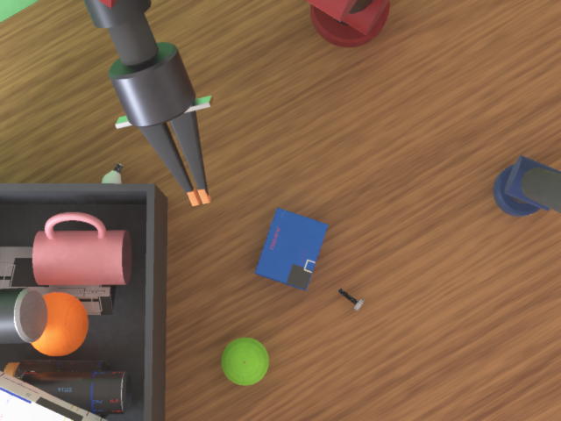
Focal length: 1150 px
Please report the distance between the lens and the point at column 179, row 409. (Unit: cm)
It's roughly 154 cm from the lens.
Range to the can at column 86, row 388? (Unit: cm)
Close to 140 cm.
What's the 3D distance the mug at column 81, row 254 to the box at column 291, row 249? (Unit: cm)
About 28 cm, straight-line.
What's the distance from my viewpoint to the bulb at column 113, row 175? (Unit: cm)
I'd estimate 154 cm.
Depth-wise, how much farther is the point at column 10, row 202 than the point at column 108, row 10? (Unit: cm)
About 38 cm.
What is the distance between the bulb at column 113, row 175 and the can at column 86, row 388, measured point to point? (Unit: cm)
About 30 cm.
